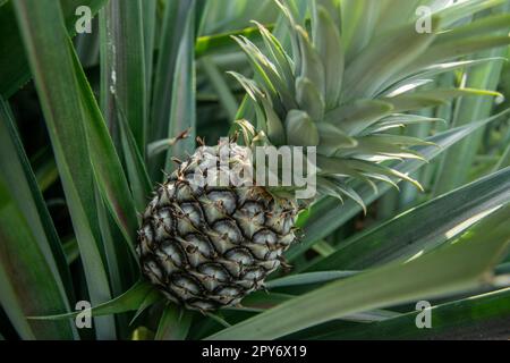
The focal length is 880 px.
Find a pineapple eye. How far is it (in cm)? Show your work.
Position in the image: (163, 224)
Opposite edges: (160, 239), (164, 209)
Size in pixels = √((164 − 160)² + (239 − 209)²) = 30 px
Real size ≈ 2.5 cm
Depth = focal length × real size / size in pixels = 880 × 2.5 / 30 = 73.3 cm
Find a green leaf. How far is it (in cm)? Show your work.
Position in the image: (107, 160)
Opposite edges: (70, 49), (132, 248)
Size in pixels = √((132 − 70)² + (248 − 49)²) = 208 px
Real size ≈ 16.6 cm
Depth = focal length × real size / size in pixels = 880 × 16.6 / 208 = 70.2 cm
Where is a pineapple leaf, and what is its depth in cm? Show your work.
Position in the image: (432, 98)
Opposite edges: (384, 101), (500, 93)
Size in pixels = √((500 − 384)² + (101 − 93)²) = 116 px
Real size ≈ 8.5 cm
Depth = focal length × real size / size in pixels = 880 × 8.5 / 116 = 64.5 cm
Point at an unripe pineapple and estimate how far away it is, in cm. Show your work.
Position in the image: (212, 235)
Opposite edges: (144, 271), (288, 199)
Size in pixels = √((288 − 144)² + (271 − 199)²) = 161 px
Real size ≈ 12.9 cm
Depth = focal length × real size / size in pixels = 880 × 12.9 / 161 = 70.5 cm
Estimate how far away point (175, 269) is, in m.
0.72
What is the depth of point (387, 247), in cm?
78.4
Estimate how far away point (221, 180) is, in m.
0.70
